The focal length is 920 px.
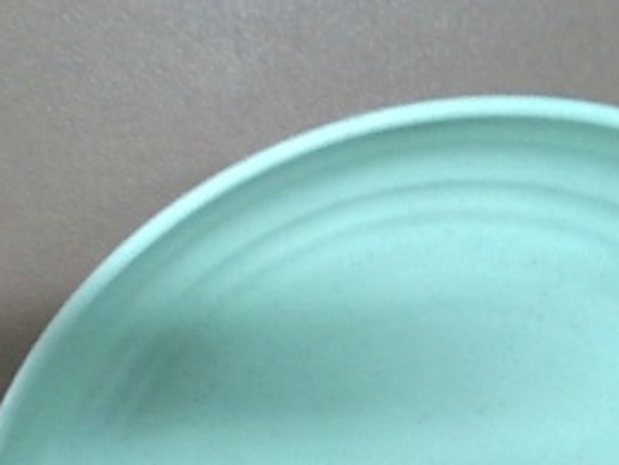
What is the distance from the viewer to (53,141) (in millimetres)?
183

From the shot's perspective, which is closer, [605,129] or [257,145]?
[605,129]

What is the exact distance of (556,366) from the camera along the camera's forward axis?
187mm

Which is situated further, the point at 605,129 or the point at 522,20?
the point at 522,20

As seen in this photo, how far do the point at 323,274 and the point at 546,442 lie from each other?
58 mm

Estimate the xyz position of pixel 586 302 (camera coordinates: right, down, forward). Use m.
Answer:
(0.055, 0.014, 0.186)

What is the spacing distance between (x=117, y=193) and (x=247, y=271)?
1.22 inches

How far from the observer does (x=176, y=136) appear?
0.604 ft

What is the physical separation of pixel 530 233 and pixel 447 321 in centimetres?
2.3

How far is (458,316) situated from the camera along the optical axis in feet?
0.606

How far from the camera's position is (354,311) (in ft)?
0.601

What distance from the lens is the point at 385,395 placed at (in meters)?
0.185

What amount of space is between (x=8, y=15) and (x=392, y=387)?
4.12 inches

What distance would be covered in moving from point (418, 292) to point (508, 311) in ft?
0.061

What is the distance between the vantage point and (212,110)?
18.4cm

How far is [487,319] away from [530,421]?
0.023m

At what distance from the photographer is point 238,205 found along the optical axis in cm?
16.6

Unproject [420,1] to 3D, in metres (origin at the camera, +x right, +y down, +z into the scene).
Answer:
(0.021, -0.044, 0.185)

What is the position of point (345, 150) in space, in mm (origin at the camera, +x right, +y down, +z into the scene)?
(6, -14, 164)

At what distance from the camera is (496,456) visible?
18.7cm
